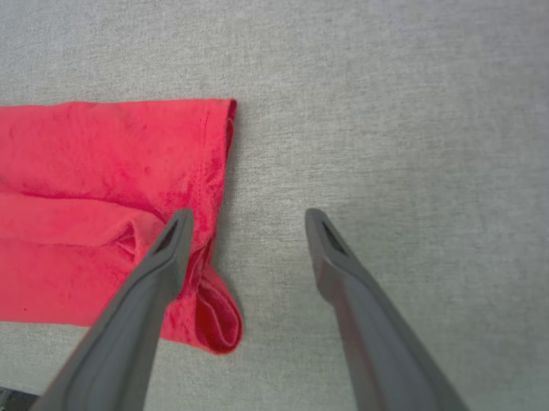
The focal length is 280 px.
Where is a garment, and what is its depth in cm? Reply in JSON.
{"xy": [31, 193], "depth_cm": 18.2}
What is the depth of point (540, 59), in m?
0.137
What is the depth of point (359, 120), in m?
0.152
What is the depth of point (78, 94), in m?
0.193
